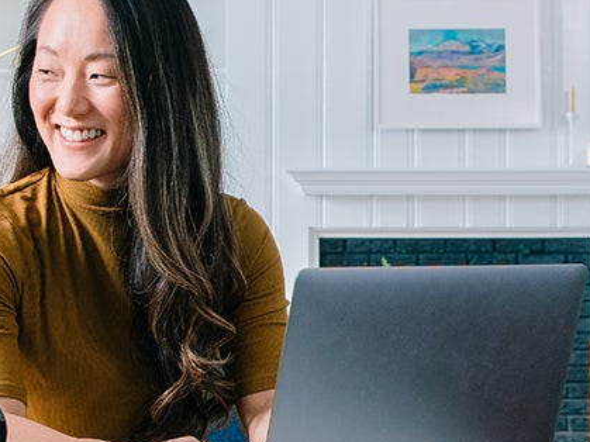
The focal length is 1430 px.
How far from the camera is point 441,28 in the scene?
6204 mm

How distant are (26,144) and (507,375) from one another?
0.90m

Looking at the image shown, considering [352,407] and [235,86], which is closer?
[352,407]

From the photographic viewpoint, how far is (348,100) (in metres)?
6.20

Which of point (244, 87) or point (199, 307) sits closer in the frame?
point (199, 307)

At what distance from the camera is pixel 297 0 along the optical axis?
6.18 metres

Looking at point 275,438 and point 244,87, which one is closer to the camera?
point 275,438

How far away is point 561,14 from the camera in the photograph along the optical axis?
623 centimetres

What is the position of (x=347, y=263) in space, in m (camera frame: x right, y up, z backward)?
(0.22, -0.18, -6.12)

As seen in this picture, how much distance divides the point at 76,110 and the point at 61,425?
38 cm

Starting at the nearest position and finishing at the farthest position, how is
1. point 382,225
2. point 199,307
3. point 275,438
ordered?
point 275,438, point 199,307, point 382,225

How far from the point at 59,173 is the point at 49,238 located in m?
0.08

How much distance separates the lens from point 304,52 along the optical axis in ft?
20.3

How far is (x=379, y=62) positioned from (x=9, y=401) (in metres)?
4.73

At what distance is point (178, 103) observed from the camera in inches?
66.3

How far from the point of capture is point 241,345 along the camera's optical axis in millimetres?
1735

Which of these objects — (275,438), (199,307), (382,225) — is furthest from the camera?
(382,225)

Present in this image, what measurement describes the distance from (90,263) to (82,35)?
282 mm

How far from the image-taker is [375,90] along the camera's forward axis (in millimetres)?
6185

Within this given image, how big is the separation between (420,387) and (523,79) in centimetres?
520

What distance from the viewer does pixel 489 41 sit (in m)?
6.19

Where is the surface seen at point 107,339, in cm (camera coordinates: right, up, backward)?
(-23, -14, -174)

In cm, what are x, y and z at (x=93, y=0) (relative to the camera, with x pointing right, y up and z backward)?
(-24, 26, -167)
